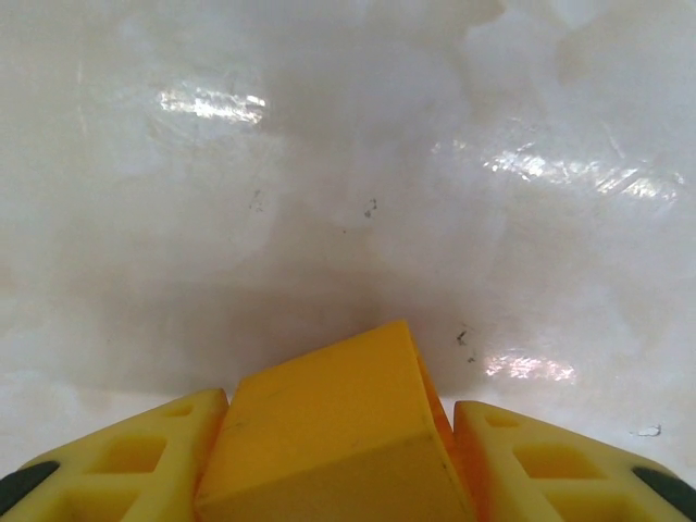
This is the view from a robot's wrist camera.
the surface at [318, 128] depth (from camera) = 82 mm
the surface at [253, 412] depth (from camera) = 81 mm
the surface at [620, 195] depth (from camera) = 87 mm
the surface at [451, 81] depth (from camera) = 79 mm
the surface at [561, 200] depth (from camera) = 87 mm
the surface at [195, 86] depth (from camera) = 79 mm
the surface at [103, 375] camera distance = 100 mm
